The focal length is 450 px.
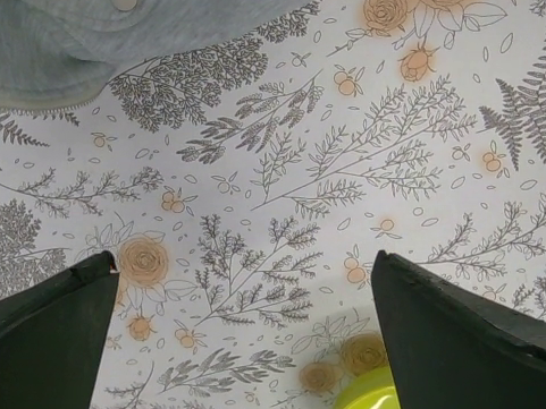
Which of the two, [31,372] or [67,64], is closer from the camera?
[31,372]

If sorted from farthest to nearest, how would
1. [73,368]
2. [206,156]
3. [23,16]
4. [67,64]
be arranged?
[206,156]
[67,64]
[23,16]
[73,368]

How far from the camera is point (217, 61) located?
0.295 m

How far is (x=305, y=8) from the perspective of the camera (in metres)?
0.285

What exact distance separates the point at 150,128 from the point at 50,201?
0.314ft

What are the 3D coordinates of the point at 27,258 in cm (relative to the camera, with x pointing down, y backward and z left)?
(4.2, -33.2, 19.0)

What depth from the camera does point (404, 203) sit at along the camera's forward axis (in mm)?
309

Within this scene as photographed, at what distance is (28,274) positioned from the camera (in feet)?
1.100

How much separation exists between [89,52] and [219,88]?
8.4 centimetres

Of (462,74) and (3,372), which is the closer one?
(3,372)

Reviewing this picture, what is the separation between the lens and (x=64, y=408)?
104 millimetres

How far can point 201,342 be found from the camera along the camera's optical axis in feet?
1.115

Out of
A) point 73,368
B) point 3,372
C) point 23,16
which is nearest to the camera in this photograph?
point 3,372

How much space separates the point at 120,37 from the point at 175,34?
1.27 inches

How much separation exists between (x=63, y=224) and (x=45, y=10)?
15.4cm

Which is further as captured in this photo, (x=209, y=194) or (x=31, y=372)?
(x=209, y=194)

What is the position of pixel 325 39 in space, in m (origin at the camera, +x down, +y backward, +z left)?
(-0.106, -0.289, -0.033)

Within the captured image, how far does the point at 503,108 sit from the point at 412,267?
0.214m

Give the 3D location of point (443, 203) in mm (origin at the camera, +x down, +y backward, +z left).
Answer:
(-1, -307, -115)

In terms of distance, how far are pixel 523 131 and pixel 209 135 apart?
8.10 inches

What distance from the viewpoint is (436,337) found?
10.0 centimetres

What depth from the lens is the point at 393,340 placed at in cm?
13.0

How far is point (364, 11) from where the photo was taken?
0.932 ft
